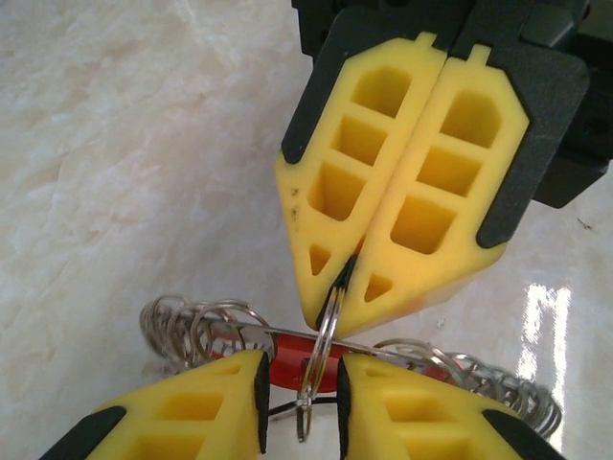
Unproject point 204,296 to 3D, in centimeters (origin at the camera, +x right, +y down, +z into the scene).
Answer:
(-6.3, 4.1, 24.7)

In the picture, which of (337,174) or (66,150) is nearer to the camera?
(337,174)

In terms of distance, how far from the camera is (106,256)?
0.272 metres

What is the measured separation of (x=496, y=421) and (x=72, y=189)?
0.337m

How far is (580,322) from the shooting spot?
209 millimetres

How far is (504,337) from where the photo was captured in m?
0.210

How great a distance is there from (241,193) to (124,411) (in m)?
0.228

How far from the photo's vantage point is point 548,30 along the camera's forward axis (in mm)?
74

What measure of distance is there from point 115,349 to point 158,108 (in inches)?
8.42

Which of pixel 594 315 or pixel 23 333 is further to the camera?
pixel 23 333

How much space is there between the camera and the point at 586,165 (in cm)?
10.7

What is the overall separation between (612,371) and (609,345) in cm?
1.4

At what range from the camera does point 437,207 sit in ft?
0.249

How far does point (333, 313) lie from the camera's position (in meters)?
0.077

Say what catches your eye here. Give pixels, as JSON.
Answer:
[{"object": "keyring", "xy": [192, 321]}]

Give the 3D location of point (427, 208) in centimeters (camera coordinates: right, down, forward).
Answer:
(2.6, -0.5, 7.7)

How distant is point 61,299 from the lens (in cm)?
25.9

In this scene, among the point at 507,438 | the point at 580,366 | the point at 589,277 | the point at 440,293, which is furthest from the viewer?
the point at 589,277
